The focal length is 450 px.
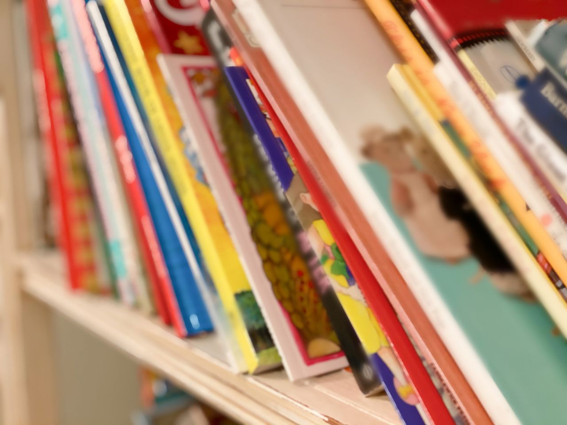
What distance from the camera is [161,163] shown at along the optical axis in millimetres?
445

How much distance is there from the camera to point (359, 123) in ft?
0.96

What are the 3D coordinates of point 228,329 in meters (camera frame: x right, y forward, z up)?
(-0.05, 0.39, -0.10)

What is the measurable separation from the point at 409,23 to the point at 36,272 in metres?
0.70

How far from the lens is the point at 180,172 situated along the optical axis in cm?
42

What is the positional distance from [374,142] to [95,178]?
420 mm

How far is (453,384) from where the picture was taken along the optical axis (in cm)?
25

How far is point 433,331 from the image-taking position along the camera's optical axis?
0.85ft

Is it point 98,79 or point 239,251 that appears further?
point 98,79

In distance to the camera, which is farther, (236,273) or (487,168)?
(236,273)

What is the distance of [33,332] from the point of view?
2.77ft

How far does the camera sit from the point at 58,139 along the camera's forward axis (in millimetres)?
624

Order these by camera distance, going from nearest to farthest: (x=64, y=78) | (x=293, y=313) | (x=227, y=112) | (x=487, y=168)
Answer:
(x=487, y=168), (x=293, y=313), (x=227, y=112), (x=64, y=78)

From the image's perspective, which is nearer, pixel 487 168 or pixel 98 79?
pixel 487 168

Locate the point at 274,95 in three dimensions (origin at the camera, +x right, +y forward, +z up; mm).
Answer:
(-6, 311, 81)

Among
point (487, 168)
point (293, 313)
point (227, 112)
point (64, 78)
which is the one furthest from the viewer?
point (64, 78)

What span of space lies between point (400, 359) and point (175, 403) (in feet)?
1.68

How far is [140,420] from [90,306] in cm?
18

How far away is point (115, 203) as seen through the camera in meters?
0.53

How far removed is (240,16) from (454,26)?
0.54ft

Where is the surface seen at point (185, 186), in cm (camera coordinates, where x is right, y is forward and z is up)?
(-9, 42, 2)

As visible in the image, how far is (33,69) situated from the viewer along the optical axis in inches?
32.3

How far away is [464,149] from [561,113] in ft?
0.24
